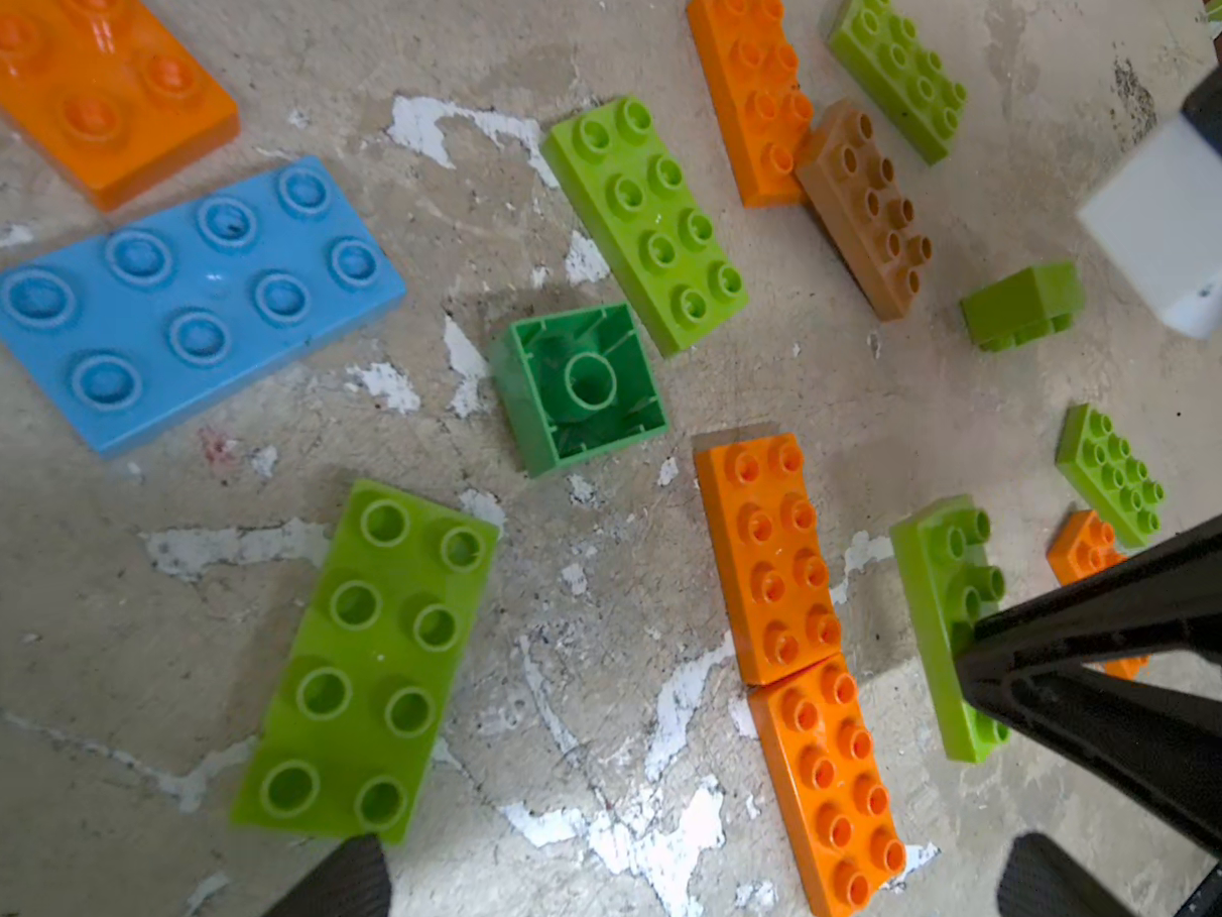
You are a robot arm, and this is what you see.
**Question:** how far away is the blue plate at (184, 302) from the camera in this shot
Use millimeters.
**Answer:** Around 128mm.

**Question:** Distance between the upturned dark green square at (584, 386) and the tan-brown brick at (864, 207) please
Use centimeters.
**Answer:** Looks like 11.5cm.

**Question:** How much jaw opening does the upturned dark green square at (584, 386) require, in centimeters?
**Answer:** I'd say 3.7cm.

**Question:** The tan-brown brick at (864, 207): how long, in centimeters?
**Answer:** It measures roughly 6.6cm.

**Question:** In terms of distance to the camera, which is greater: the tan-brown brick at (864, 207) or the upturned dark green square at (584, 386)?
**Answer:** Farther: the tan-brown brick

